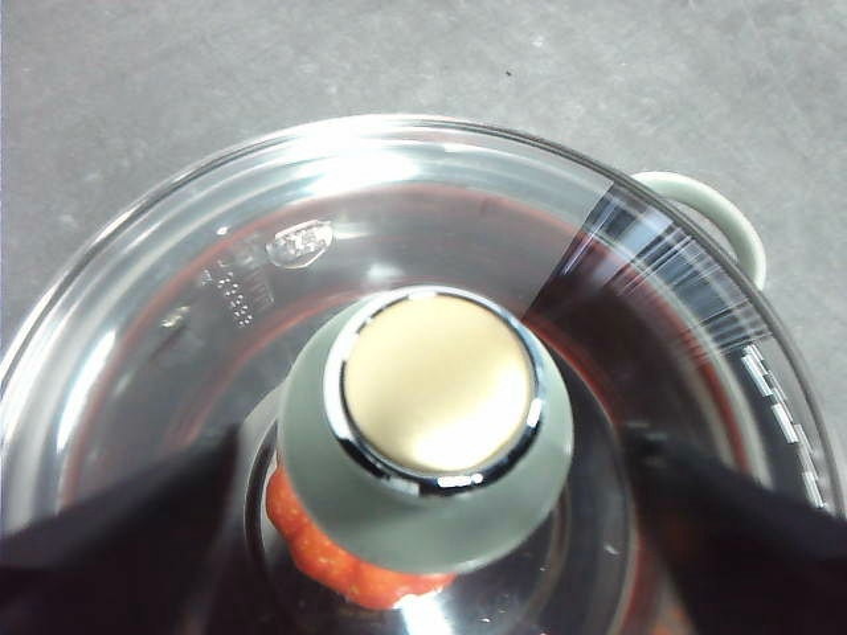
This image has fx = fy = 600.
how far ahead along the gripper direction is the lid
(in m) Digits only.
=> 0.077
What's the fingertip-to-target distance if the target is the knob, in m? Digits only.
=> 0.012
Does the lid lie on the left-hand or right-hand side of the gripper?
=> left
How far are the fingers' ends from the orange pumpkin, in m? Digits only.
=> 0.077
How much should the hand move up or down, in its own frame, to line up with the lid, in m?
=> up by 0.009
